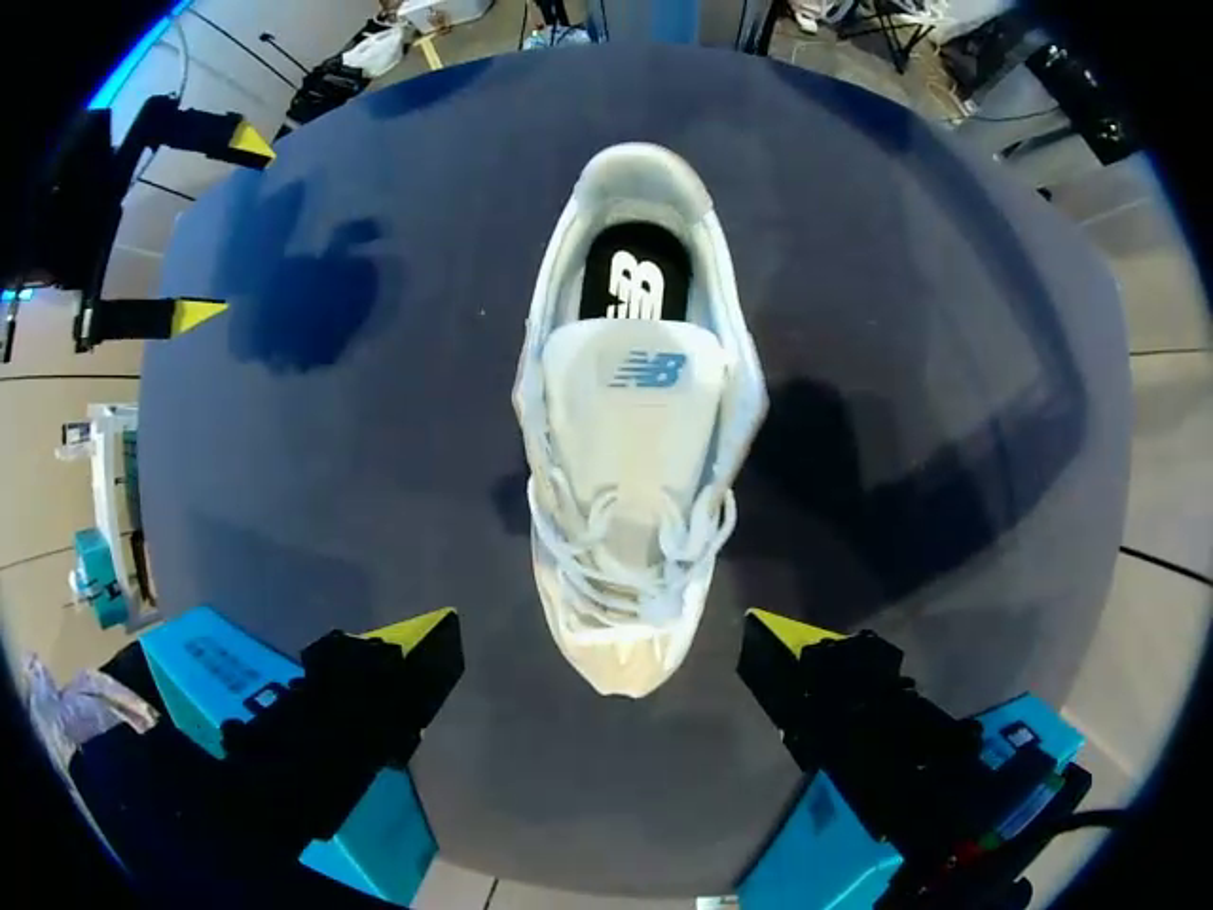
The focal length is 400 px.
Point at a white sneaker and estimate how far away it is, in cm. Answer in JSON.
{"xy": [637, 387], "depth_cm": 14.3}
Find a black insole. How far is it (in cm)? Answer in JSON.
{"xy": [637, 266], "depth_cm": 19.9}
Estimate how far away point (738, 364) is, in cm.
14.2
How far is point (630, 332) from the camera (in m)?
0.137
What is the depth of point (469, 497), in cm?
26.2
